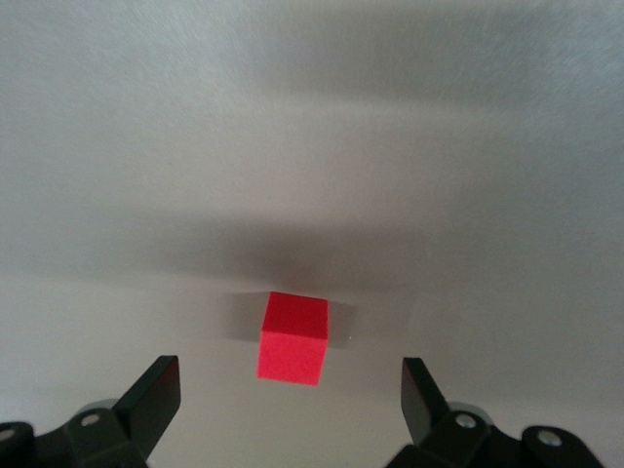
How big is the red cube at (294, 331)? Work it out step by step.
Real size ≈ 4.6 cm
Opposite edges: (287, 382), (300, 297)
Size in the image = sqrt((300 - 287)^2 + (382 - 297)^2) = 86 px
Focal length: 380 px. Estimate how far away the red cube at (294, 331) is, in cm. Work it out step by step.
Distance = focal length * real size / size in the image = 380 * 4.6 / 86 = 20.3 cm
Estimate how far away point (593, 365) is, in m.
0.233
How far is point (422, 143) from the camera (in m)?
0.178
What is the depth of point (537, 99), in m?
0.166
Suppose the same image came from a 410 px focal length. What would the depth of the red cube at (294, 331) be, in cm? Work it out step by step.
Distance = focal length * real size / size in the image = 410 * 4.6 / 86 = 21.9 cm
